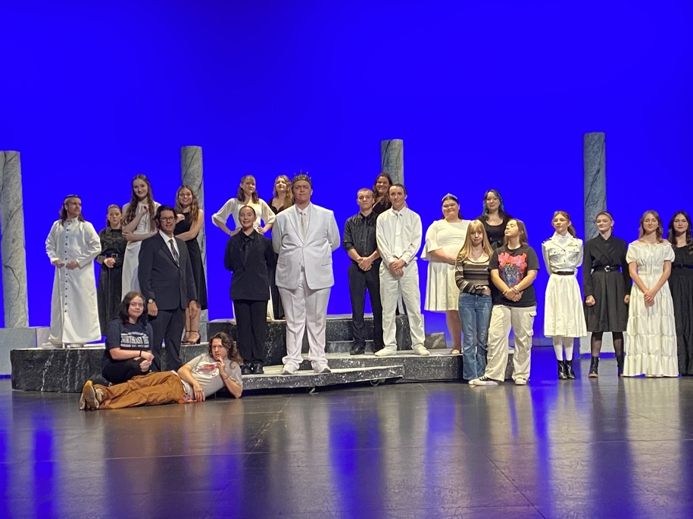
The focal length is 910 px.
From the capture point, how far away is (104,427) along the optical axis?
5.52m

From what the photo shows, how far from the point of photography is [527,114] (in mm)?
11728

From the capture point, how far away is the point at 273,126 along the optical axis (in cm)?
1186

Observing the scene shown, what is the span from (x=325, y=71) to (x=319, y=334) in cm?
563

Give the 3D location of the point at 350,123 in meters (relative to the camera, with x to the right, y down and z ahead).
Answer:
(0.05, -1.77, 11.80)

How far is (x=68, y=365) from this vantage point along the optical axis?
7870 millimetres

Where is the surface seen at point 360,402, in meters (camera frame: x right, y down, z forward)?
(0.10, 1.00, 6.29)

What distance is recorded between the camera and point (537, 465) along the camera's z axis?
3907 mm

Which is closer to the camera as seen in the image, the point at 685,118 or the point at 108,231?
the point at 108,231

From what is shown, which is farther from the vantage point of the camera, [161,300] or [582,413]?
[161,300]

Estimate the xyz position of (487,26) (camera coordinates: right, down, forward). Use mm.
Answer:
(1827, -3030, 11751)

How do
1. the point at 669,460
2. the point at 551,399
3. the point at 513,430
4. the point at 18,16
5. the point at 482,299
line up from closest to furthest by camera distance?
the point at 669,460 → the point at 513,430 → the point at 551,399 → the point at 482,299 → the point at 18,16

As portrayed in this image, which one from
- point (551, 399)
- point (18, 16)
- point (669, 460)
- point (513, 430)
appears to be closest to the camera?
point (669, 460)

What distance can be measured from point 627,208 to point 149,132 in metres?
6.24

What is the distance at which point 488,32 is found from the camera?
38.6ft

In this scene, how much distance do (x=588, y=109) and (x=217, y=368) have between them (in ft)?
23.0

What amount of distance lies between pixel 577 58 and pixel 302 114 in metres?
3.63

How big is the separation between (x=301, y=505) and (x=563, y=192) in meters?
9.01

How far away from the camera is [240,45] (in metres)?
11.7

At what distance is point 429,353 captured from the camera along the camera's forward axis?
7789 millimetres

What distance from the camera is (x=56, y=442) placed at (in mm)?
4952

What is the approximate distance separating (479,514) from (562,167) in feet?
29.8

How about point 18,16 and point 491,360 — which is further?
point 18,16
